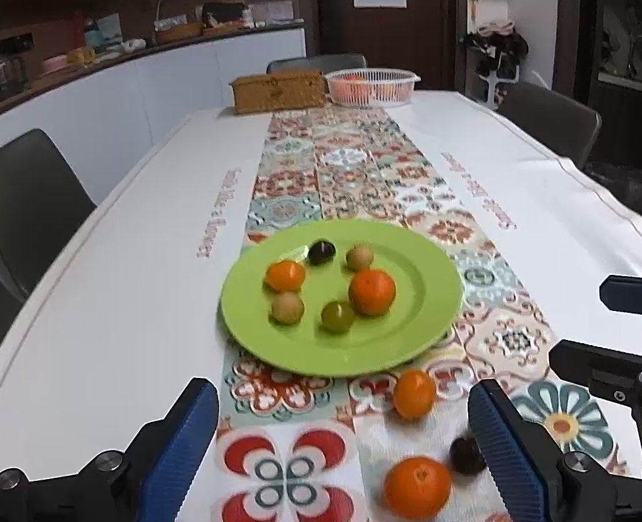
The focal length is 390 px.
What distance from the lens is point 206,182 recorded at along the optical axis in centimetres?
63.8

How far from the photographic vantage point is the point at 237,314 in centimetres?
33.2

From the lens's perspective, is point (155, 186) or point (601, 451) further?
point (155, 186)

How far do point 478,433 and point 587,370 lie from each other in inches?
2.29

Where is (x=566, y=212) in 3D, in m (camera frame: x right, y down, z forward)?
(0.353, -0.075, 0.478)

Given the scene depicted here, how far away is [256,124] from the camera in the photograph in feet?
3.02

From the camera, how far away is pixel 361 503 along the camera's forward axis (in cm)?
20.5

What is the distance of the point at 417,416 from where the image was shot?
241 mm

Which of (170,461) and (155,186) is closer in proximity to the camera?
(170,461)

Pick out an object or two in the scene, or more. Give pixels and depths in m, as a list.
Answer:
- patterned runner (297,490): 0.216 m
- green plate (428,287): 0.349 m

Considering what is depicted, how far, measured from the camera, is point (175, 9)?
176.9 centimetres

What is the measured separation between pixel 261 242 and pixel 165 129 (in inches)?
71.43

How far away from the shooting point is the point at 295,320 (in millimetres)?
327

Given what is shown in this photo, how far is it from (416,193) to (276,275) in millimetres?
276

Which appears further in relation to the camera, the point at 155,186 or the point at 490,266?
the point at 155,186

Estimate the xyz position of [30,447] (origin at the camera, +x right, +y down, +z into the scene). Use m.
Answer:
(-0.256, 0.155, 0.237)

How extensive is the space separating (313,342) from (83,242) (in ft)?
1.39

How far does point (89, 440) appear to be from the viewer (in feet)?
0.82
